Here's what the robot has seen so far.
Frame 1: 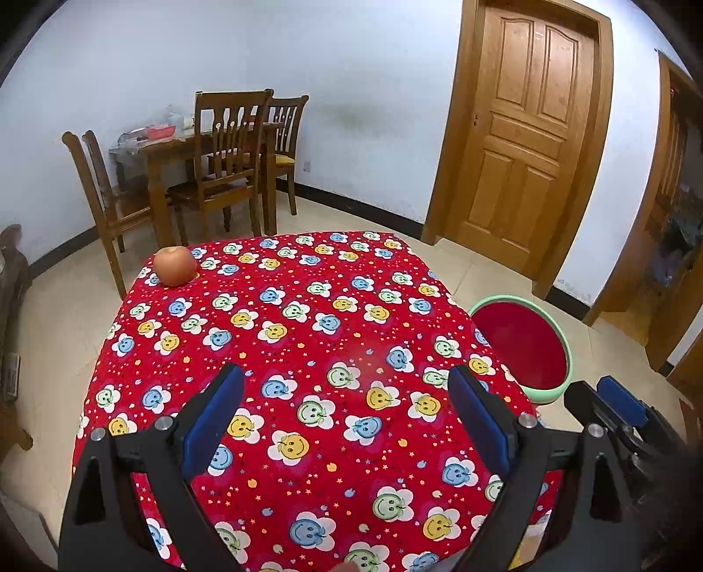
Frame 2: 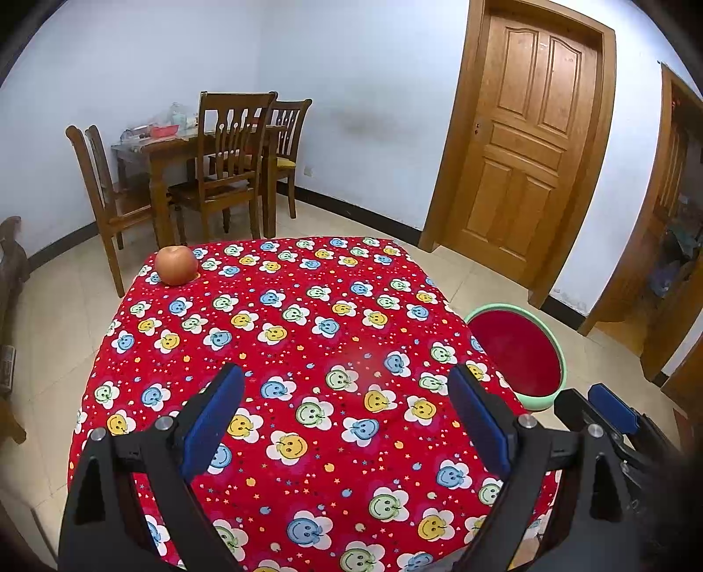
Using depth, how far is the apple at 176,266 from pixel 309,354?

26.1 centimetres

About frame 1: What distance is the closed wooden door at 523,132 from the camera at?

123.2 centimetres

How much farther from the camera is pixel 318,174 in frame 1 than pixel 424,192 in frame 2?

43.2 centimetres

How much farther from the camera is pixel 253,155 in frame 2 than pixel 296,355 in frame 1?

90.9 centimetres

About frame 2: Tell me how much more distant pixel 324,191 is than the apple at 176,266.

180.1 centimetres

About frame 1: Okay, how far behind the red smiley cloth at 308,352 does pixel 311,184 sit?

189.6 centimetres

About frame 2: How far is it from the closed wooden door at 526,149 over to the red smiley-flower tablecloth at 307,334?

180.7 centimetres

